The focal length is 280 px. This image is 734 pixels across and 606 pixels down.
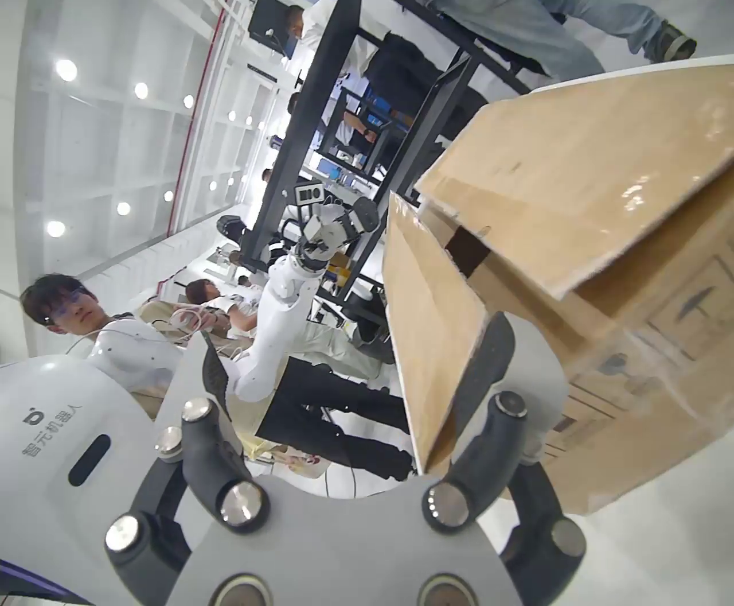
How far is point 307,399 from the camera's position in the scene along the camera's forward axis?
103.5cm

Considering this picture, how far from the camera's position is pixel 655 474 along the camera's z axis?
6.76 inches

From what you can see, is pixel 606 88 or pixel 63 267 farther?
pixel 63 267

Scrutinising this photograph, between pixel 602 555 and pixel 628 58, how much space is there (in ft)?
5.77

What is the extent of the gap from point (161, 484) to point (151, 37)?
17.979 feet

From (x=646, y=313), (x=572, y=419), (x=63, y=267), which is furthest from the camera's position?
(x=63, y=267)

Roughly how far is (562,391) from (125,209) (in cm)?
583.8

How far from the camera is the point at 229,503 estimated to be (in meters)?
0.05

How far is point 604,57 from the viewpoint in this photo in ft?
3.75

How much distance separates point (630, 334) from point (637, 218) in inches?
1.90

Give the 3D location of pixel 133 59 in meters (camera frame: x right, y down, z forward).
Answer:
(-2.949, -3.141, 3.222)

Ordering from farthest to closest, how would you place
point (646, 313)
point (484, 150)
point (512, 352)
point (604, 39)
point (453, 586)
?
point (604, 39) > point (484, 150) > point (646, 313) > point (512, 352) > point (453, 586)

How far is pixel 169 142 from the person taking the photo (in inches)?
171.90

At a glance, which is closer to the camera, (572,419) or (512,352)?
(512,352)

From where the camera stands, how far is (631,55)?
99.6cm

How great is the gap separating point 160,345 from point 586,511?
67.5 centimetres

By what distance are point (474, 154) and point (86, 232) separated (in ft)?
17.96

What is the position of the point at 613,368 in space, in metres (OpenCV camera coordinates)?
(0.114, 0.031, 0.119)

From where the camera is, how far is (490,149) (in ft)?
0.78

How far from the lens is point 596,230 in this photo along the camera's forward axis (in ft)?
0.35

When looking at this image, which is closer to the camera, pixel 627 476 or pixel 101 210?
pixel 627 476

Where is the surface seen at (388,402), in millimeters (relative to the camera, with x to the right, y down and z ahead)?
(112, 425, 1145)

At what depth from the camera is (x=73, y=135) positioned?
3031 mm
